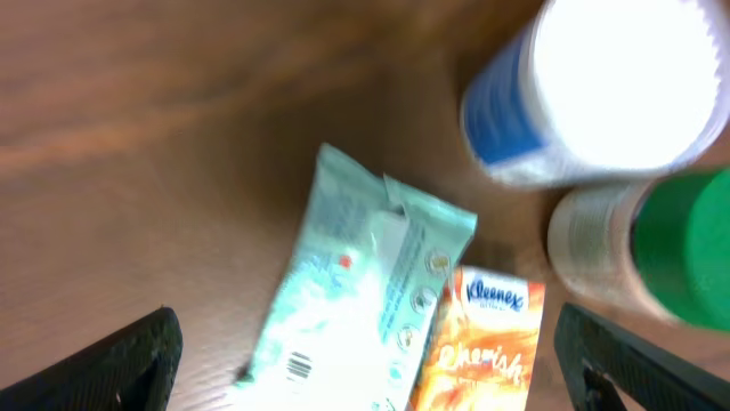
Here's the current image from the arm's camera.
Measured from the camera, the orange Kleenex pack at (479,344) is 0.177 metres away.
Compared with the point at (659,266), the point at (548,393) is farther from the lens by 0.064 metres.
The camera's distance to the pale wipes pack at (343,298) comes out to 0.175 metres.
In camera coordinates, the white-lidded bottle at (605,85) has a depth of 0.134 metres.
